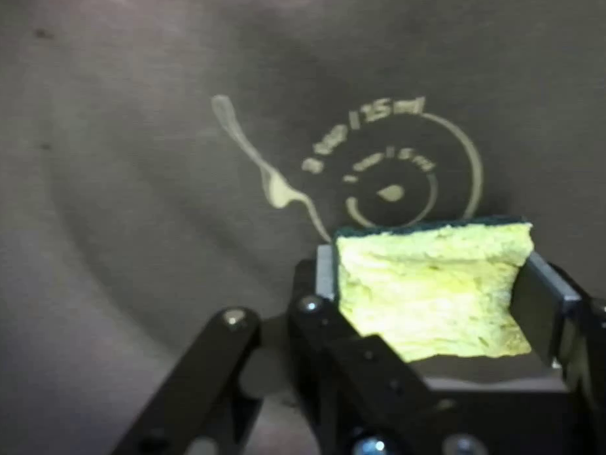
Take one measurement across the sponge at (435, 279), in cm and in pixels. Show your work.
Actual size ~ 4.3 cm
Opposite edges: (433, 227), (440, 355)
Apparent size = sqrt((440 - 433)**2 + (355 - 227)**2) = 128 px
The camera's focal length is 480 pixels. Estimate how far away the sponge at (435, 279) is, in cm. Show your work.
Depth = focal length * actual size / apparent size = 480 * 4.3 / 128 = 16.1 cm
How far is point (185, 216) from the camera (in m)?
0.17
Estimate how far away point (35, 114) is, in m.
0.15
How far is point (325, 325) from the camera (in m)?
0.12
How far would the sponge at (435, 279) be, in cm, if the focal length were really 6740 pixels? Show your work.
Depth = focal length * actual size / apparent size = 6740 * 4.3 / 128 = 226.4 cm
